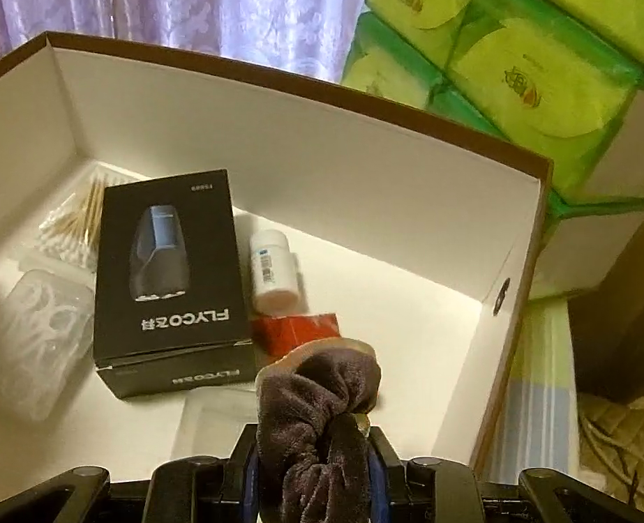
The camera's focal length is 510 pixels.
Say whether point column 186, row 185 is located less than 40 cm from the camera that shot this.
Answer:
yes
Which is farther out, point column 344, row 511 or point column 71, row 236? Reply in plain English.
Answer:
The more distant is point column 71, row 236.
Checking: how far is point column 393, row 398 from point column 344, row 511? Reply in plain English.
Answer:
It comes to 17.8 cm.
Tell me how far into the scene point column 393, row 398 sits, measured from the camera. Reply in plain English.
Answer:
The camera is 27.8 cm from point column 393, row 398.
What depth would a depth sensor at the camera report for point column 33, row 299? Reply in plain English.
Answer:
27.2 cm or so.
